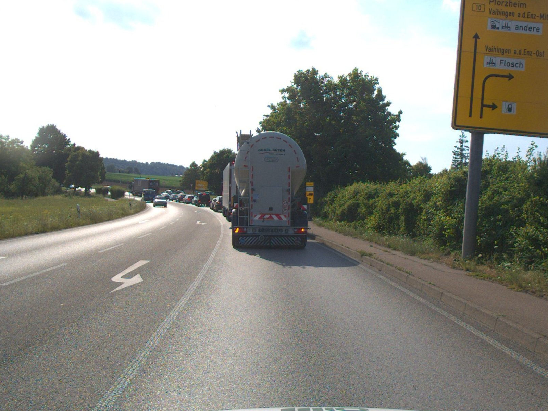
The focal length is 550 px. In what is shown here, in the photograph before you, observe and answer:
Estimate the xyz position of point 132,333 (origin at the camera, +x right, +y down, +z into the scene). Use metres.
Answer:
(-1.64, 1.42, 6.51)

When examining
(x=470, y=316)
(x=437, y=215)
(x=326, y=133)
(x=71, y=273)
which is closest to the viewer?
(x=470, y=316)

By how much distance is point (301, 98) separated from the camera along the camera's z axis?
1922 inches

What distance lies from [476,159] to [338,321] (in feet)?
35.3

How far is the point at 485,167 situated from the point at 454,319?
9.37 metres

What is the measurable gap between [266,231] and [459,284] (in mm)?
9179

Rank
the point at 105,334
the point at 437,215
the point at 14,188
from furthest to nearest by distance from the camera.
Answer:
the point at 14,188 > the point at 437,215 > the point at 105,334

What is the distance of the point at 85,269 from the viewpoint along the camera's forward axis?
12025mm

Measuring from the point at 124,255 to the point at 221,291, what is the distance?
21.4ft

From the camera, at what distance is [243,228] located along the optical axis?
18.0 m

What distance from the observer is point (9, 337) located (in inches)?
243

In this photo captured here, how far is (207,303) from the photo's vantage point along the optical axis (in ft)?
27.3

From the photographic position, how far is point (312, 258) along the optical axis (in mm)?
15397

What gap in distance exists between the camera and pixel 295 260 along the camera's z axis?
14.8 m

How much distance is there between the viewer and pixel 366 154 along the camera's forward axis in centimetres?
4261

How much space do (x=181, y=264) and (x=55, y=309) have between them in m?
5.71

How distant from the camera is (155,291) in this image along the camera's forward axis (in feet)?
30.7

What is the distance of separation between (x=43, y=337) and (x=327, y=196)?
34337 mm

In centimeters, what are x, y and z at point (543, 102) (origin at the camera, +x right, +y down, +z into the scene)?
(639, -232, 1287)

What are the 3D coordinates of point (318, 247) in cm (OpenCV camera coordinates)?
(155, 139, 1934)

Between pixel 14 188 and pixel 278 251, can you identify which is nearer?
pixel 278 251

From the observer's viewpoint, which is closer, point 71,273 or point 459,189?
point 71,273
